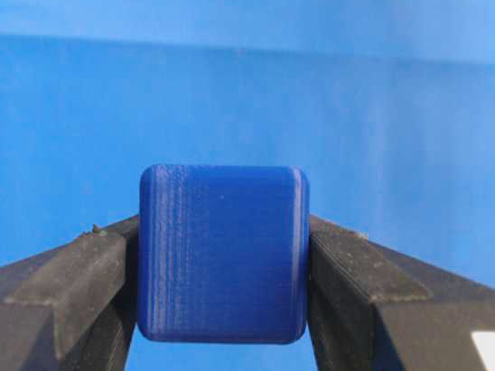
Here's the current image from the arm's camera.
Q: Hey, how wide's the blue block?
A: 1.5 inches.
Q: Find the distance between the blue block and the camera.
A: 5.0 inches.
